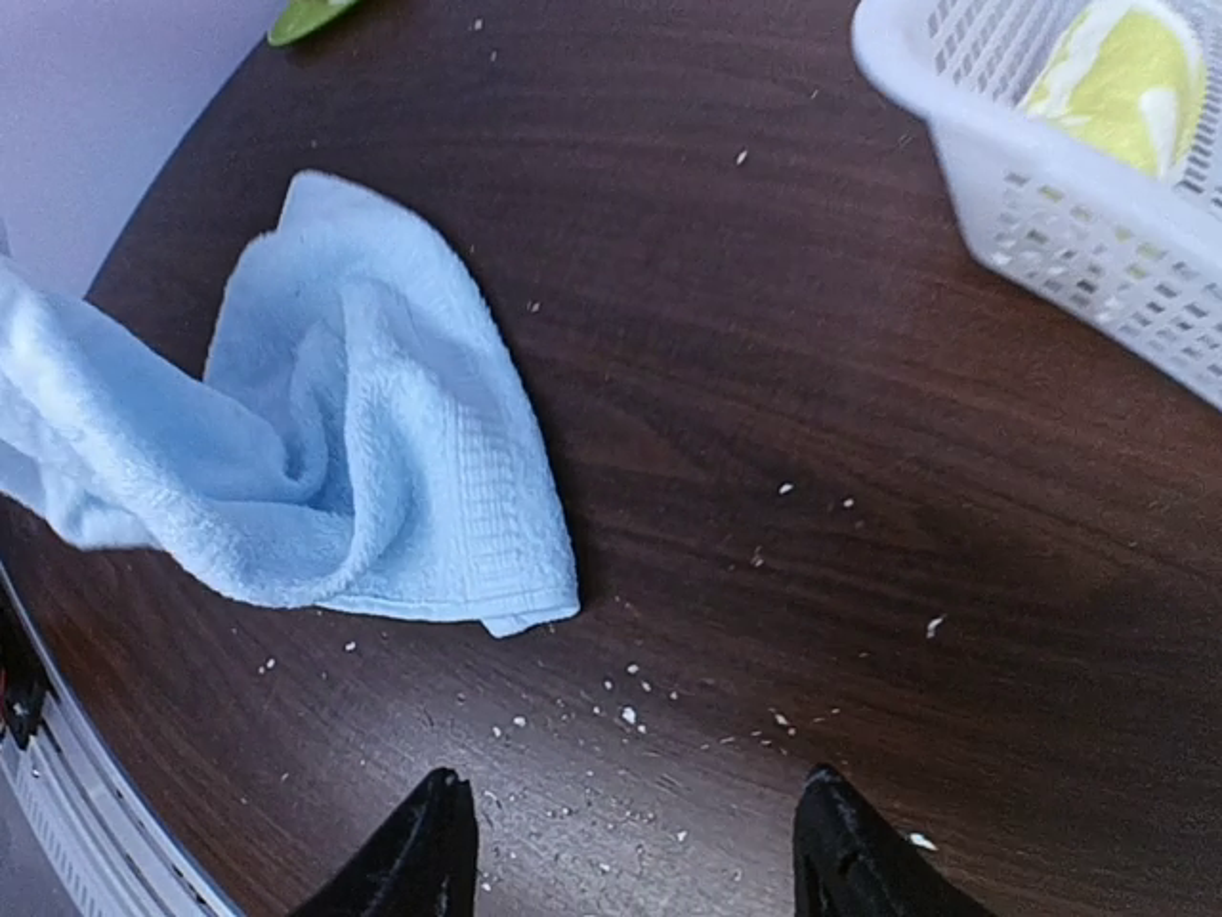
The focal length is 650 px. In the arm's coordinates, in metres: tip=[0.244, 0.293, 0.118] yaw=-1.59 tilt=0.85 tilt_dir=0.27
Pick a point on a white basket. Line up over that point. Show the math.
White basket: pixel (1114, 243)
Going straight down, the gripper lands at: (739, 750)
Offset right in the image ≈ 0.125 m
Offset up in the image ≈ 0.115 m
Image right, in the arm's axes = (cos(yaw), sin(yaw)) = (cos(-1.59), sin(-1.59)) = (-0.019, -1.000)
Image up, in the arm's axes = (-sin(yaw), cos(yaw)) = (1.000, -0.019)
Move = offset right × image right + offset up × image up = 0.125 × (-0.019, -1.000) + 0.115 × (1.000, -0.019) = (0.113, -0.127) m
Target = tip + move = (0.244, 0.293) + (0.113, -0.127) = (0.357, 0.166) m
Length of the move = √(0.113² + (-0.127)²) = 0.170 m
Already lined up (within 0.02 m)? 0.170 ≥ 0.02, so no
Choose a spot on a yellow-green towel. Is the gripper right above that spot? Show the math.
Yellow-green towel: pixel (1121, 81)
Going straight down, the gripper lands at: (739, 750)
Offset right in the image ≈ 0.164 m
Offset up in the image ≈ 0.184 m
Image right, in the arm's axes = (cos(yaw), sin(yaw)) = (cos(-1.59), sin(-1.59)) = (-0.019, -1.000)
Image up, in the arm's axes = (-sin(yaw), cos(yaw)) = (1.000, -0.019)
Move = offset right × image right + offset up × image up = 0.164 × (-0.019, -1.000) + 0.184 × (1.000, -0.019) = (0.181, -0.167) m
Target = tip + move = (0.244, 0.293) + (0.181, -0.167) = (0.425, 0.126) m
Length of the move = √(0.181² + (-0.167)²) = 0.246 m
Lined up (within 0.02 m)? 0.246 ≥ 0.02, so no
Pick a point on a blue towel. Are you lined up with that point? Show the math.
Blue towel: pixel (350, 463)
Going straight down, the gripper lands at: (739, 750)
Offset right in the image ≈ -0.136 m
Offset up in the image ≈ 0.103 m
Image right, in the arm's axes = (cos(yaw), sin(yaw)) = (cos(-1.59), sin(-1.59)) = (-0.019, -1.000)
Image up, in the arm's axes = (-sin(yaw), cos(yaw)) = (1.000, -0.019)
Move = offset right × image right + offset up × image up = -0.136 × (-0.019, -1.000) + 0.103 × (1.000, -0.019) = (0.106, 0.134) m
Target = tip + move = (0.244, 0.293) + (0.106, 0.134) = (0.350, 0.427) m
Length of the move = √(0.106² + 0.134²) = 0.171 m
Lined up (within 0.02 m)? 0.171 ≥ 0.02, so no
